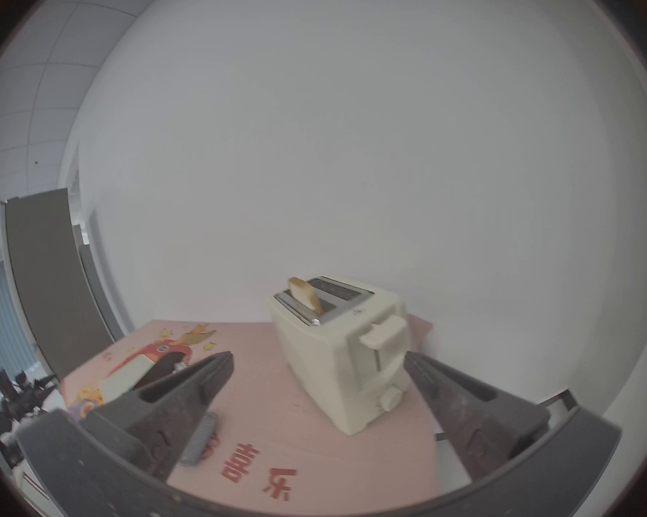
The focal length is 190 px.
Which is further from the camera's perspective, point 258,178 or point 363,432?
point 258,178

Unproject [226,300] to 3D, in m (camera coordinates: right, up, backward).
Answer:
(-0.316, -0.137, -0.566)

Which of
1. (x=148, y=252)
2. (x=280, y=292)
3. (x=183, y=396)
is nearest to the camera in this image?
(x=183, y=396)

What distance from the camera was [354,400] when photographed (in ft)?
0.602

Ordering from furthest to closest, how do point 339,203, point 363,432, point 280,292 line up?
point 339,203, point 280,292, point 363,432

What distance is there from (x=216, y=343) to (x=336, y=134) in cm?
63.2

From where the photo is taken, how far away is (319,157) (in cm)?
39.0

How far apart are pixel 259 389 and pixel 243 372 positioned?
72 mm

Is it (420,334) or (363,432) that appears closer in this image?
(363,432)

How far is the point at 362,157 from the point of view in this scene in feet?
1.205

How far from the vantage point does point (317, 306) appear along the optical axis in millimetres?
232

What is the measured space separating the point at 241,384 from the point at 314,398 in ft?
0.549

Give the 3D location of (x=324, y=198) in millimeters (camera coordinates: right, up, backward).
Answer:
(4, 134, -411)

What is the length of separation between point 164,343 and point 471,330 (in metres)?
0.965

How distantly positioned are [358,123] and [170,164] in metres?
0.607

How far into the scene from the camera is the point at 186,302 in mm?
631

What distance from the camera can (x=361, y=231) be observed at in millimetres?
409

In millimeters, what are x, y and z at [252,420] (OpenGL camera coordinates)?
(-114, -262, -233)

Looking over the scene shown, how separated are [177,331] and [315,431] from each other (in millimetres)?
682

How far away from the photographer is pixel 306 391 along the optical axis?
282mm

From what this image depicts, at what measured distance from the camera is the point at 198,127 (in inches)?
16.87

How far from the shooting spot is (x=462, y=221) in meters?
0.343

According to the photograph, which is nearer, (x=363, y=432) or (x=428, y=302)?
(x=363, y=432)
